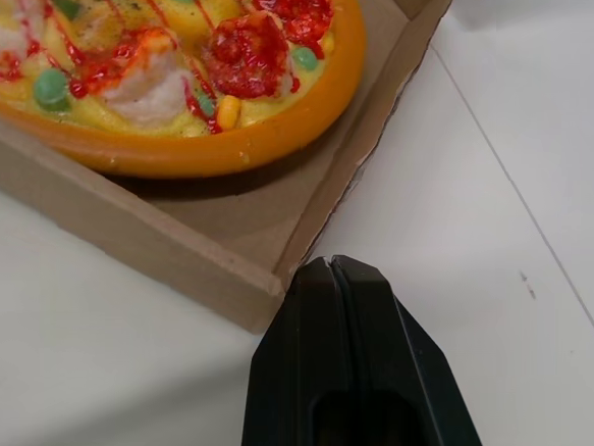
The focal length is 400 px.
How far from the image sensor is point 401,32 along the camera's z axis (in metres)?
0.209

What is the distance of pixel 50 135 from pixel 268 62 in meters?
0.071

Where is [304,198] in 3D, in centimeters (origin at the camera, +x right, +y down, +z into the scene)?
(0.3, -0.9, 14.6)

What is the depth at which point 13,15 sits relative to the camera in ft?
0.365

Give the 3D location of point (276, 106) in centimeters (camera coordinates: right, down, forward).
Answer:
(-0.7, -3.9, 13.4)

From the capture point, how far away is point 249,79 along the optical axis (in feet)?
0.439

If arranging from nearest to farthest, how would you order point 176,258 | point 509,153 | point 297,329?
point 297,329 → point 176,258 → point 509,153

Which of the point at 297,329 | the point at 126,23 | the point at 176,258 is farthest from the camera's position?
the point at 126,23

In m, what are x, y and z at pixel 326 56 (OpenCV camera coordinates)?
(0.011, -0.062, 0.151)

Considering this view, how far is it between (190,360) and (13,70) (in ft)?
0.298

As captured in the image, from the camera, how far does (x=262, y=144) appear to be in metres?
0.125

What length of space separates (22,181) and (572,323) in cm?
19.0

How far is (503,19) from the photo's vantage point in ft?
0.755

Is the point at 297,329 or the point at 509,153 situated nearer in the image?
the point at 297,329

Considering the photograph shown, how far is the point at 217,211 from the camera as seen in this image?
0.134 meters

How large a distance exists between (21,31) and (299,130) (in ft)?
0.270

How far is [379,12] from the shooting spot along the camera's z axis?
208 millimetres

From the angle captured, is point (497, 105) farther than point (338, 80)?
Yes

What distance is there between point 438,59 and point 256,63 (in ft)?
0.381

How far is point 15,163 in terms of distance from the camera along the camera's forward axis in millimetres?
95

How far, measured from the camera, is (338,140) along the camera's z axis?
16.2 cm

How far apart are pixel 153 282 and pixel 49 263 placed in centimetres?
2.8

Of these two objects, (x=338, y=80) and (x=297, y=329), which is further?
(x=338, y=80)
